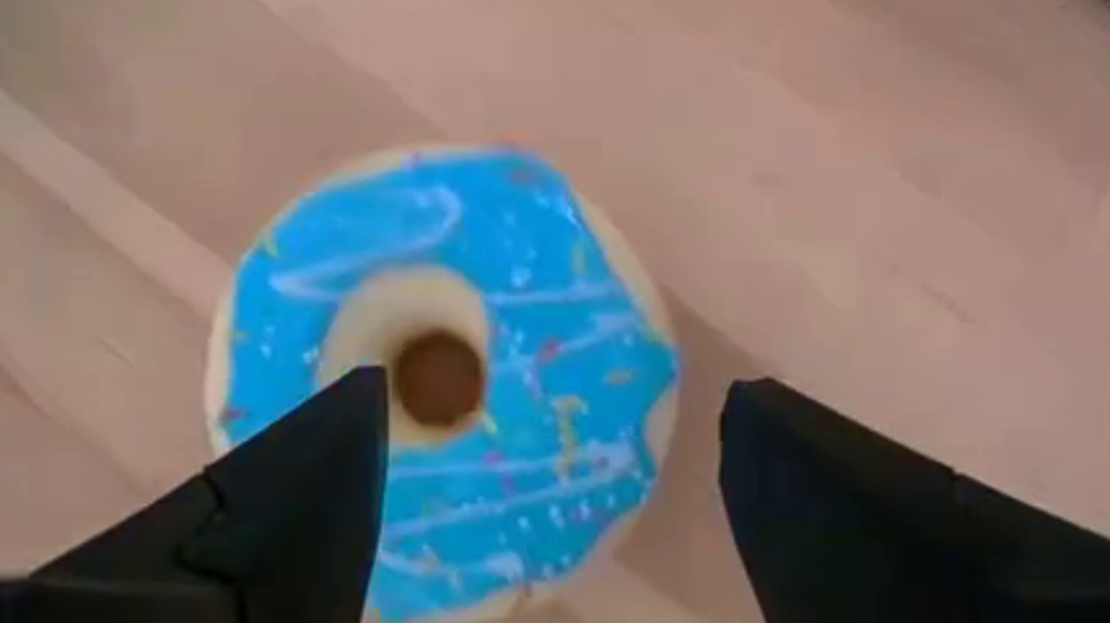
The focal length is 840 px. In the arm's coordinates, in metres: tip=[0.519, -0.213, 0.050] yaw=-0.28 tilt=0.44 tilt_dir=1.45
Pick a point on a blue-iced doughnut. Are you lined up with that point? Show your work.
Blue-iced doughnut: at (442, 375)
Where the gripper would land: (561, 387)
Error right in the picture ≈ -0.020 m
Error up in the picture ≈ 0.001 m
Picture right, in the arm's axes = (cos(yaw), sin(yaw)) = (cos(-0.28), sin(-0.28)) = (0.961, -0.276)
Picture up, in the arm's axes = (-sin(yaw), cos(yaw)) = (0.276, 0.961)
Move = error right · picture right + error up · picture up = -0.020 · (0.961, -0.276) + 0.001 · (0.276, 0.961) = (-0.019, 0.006) m
Target = tip + move = (0.519, -0.213) + (-0.019, 0.006) = (0.500, -0.207) m
Length of the move = √((-0.019)² + 0.006²) = 0.01992 m
Lined up (within 0.02 m)? 0.01992 < 0.02, so yes
